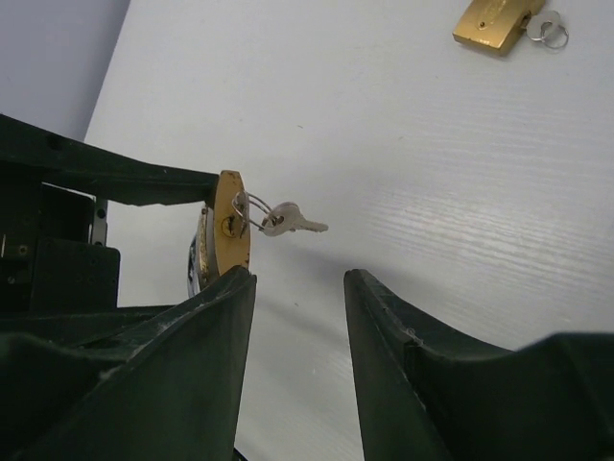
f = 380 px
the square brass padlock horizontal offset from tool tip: 13 centimetres right.
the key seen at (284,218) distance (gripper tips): 2 centimetres.
